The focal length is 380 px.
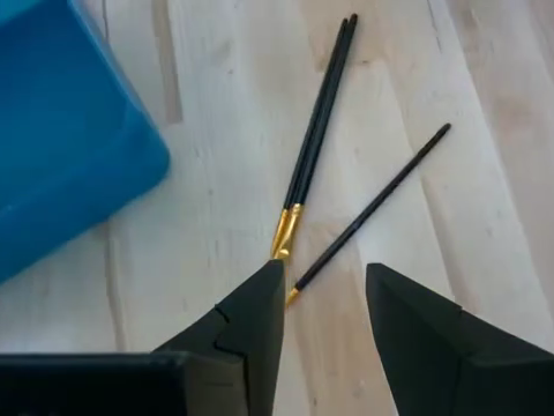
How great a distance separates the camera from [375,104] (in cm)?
22.3

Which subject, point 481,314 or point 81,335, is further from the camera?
point 81,335

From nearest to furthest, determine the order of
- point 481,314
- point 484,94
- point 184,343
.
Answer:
point 184,343 → point 481,314 → point 484,94

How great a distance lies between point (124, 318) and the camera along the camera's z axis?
0.708 ft

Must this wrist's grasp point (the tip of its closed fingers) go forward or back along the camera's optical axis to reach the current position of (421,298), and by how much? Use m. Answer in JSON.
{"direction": "back", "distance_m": 0.030}

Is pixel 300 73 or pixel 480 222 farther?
pixel 300 73

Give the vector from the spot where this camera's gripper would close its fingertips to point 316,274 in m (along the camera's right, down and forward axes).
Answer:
(0.008, 0.017, 0.098)

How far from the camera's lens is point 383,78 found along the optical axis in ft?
0.742

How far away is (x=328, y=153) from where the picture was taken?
0.221 meters

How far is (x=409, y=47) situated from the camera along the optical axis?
0.749ft

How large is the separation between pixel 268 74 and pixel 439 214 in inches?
5.27

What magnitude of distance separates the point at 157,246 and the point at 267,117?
0.102 meters

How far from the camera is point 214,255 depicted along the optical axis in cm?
21.7

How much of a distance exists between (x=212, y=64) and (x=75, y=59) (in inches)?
3.81

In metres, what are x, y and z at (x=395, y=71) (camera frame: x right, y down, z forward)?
(0.073, -0.084, 0.226)

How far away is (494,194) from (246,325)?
0.188m

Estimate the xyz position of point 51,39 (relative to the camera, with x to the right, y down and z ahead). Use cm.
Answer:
(-15.6, -11.6, 26.4)

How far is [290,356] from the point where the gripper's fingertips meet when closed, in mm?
109

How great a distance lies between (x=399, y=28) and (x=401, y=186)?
0.338ft

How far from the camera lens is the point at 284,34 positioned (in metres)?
0.241

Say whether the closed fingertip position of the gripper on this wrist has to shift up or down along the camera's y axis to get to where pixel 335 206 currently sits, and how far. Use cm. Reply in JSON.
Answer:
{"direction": "up", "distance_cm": 2.1}

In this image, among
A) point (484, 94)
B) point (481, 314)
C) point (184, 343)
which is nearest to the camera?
point (184, 343)

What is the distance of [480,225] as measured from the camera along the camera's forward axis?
20.1 cm

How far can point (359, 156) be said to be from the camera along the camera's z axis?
21.8cm

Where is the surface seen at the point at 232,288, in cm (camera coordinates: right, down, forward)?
(-2.5, 4.5, 21.2)

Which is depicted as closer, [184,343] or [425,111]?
[184,343]
